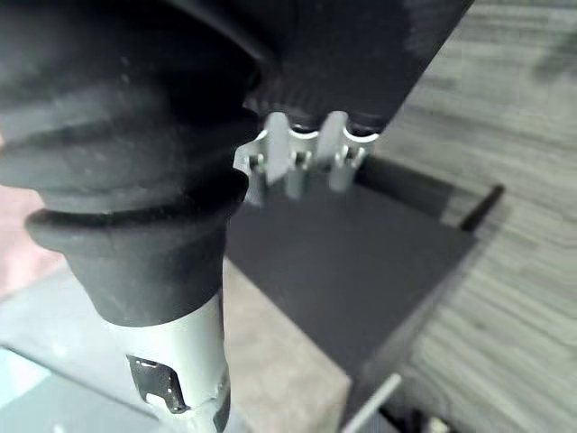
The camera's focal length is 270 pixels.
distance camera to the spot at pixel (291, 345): 17 inches
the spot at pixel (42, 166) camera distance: 2 inches
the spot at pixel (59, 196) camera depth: 2 inches
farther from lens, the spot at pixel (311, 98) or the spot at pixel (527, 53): The spot at pixel (527, 53)
